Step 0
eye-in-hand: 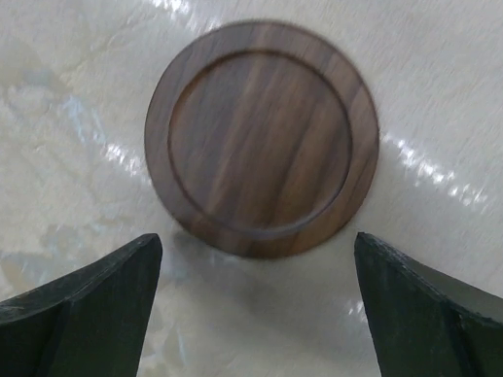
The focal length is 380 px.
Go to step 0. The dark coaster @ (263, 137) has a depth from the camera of 14.8 centimeters.
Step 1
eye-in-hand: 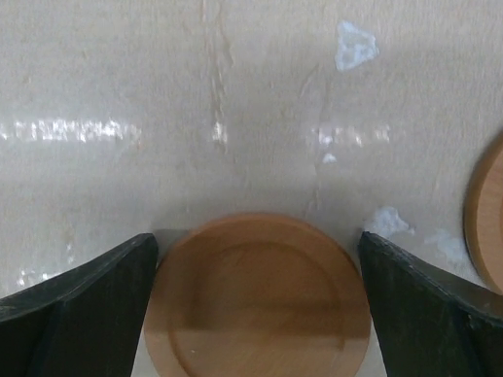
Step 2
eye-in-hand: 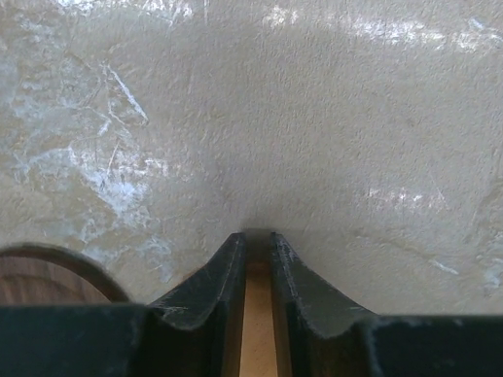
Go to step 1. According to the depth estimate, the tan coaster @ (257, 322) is 15.1 centimeters from the camera.
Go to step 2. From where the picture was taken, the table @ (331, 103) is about 13.2 centimeters away.
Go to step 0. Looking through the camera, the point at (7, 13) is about 15.8 centimeters away.
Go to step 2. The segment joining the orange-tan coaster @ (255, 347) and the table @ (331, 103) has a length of 10.7 centimeters.
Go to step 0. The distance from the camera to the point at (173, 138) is 15.5 centimeters.
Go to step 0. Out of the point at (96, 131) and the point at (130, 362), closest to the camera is the point at (130, 362).
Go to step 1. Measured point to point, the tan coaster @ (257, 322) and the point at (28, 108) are 12.1 centimeters apart.
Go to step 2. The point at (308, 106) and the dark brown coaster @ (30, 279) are 13.6 centimeters apart.
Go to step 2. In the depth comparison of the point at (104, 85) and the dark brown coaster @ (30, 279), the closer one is the point at (104, 85).
